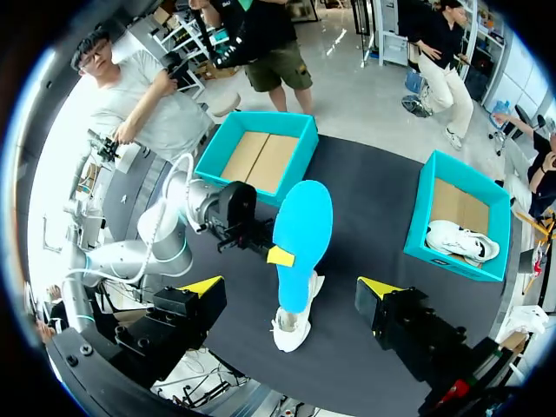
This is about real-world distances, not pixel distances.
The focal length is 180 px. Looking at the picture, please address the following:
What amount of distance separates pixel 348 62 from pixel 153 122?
8.438ft

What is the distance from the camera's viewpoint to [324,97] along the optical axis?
1737 mm

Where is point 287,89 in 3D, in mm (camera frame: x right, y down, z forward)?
(-48, -1586, 1930)

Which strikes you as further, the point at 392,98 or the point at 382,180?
the point at 392,98

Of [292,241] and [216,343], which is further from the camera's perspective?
[216,343]

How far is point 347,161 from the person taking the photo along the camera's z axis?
60.2 centimetres

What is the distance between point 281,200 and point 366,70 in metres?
2.426

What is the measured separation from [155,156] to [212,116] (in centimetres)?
140.0

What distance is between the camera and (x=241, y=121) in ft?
2.281

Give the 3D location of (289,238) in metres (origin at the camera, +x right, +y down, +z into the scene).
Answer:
(-0.003, 0.037, 0.273)

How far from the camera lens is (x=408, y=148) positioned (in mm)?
1342

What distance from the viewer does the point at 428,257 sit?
0.391m

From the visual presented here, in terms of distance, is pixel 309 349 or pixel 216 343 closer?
pixel 309 349

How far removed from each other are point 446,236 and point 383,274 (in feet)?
0.730

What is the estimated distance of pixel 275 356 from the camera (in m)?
0.485

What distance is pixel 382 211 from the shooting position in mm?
526

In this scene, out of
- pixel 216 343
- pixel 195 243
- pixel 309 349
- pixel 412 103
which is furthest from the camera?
pixel 412 103

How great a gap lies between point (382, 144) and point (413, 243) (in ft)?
4.368

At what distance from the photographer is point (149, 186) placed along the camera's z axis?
3.091 feet

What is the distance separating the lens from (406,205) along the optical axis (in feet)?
1.661

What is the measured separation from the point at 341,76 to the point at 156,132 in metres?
2.180

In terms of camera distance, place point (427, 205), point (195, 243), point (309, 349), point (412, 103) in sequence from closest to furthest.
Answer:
point (427, 205) < point (309, 349) < point (195, 243) < point (412, 103)

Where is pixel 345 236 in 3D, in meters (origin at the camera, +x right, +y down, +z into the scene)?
(0.164, 0.070, 0.540)
